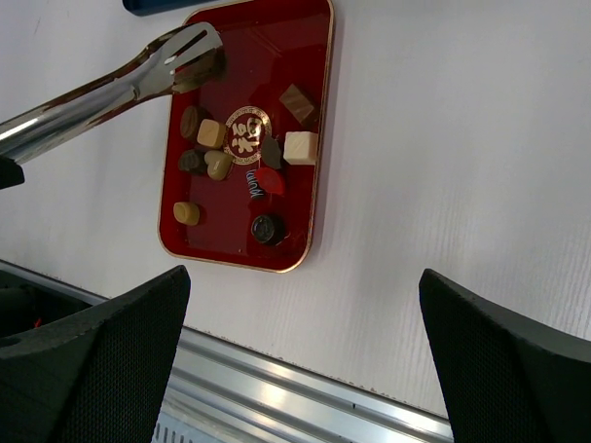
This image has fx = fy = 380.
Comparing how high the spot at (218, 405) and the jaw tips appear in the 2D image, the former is lower.
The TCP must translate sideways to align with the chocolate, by 0.006m to the left.
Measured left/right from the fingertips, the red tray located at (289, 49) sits 0.017m to the left.
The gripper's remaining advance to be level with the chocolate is 0.174m.
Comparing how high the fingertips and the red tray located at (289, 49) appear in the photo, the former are lower.
